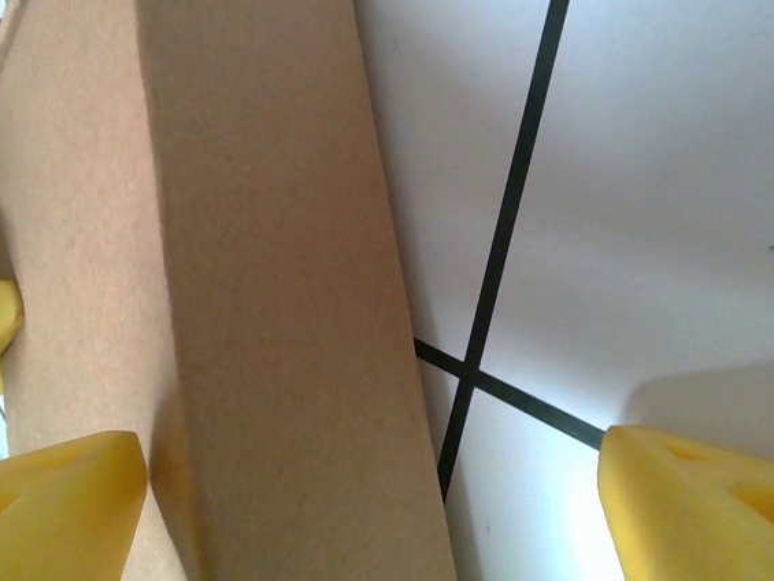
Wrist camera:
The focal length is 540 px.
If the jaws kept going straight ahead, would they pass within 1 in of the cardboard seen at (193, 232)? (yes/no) no
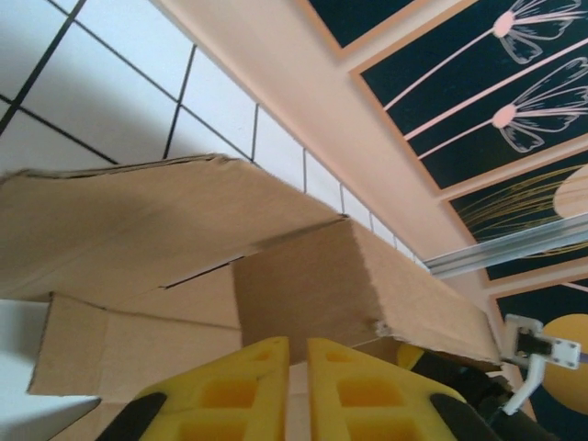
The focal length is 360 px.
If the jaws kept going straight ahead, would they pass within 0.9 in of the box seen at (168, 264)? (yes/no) no
